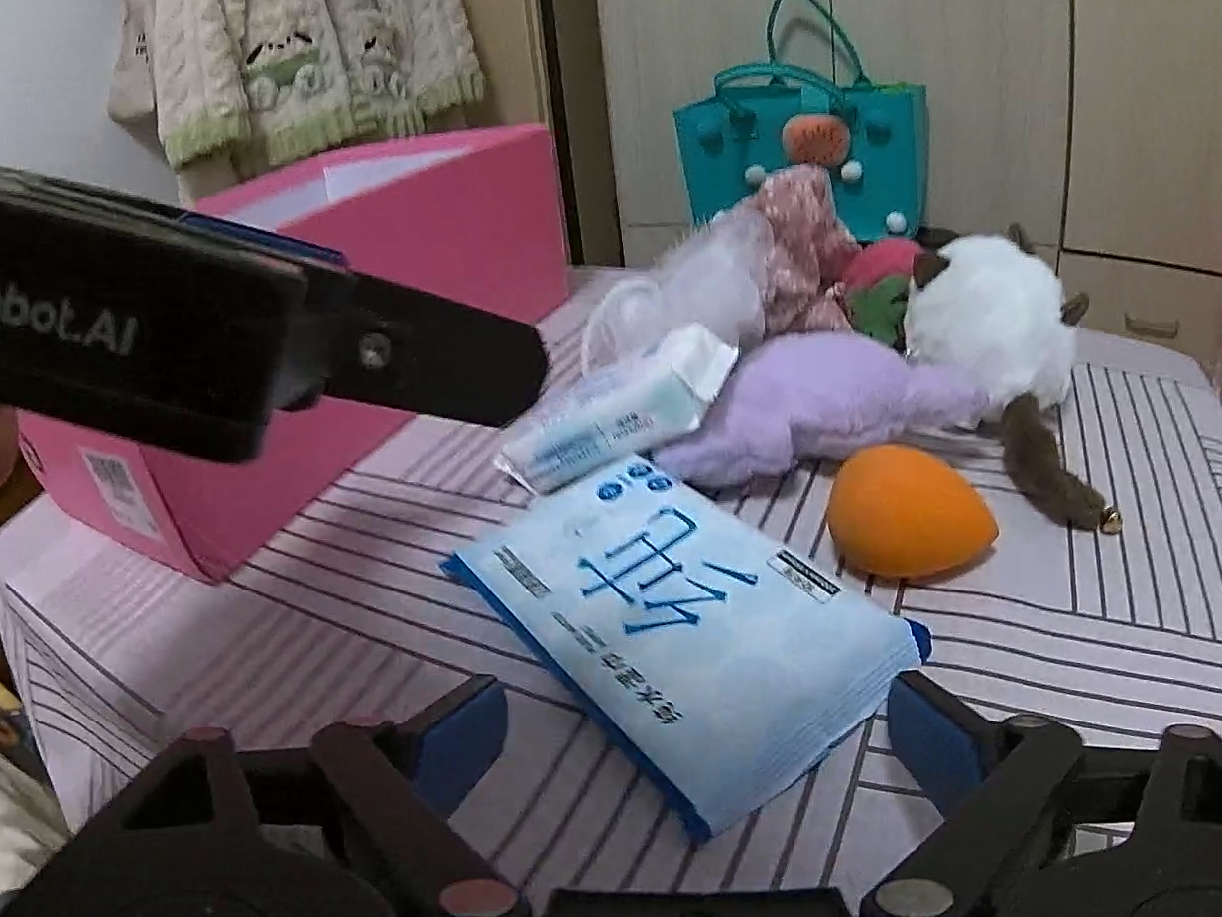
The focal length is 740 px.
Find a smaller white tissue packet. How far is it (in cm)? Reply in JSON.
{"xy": [621, 406], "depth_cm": 23.1}
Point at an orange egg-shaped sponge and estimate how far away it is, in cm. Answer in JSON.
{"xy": [910, 508], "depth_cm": 20.1}
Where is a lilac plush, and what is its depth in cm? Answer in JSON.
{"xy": [826, 402], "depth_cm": 24.1}
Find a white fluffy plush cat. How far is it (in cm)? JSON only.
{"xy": [993, 319], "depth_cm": 25.4}
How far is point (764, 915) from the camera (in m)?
0.061
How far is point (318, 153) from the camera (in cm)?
85.5
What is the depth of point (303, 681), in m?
0.192
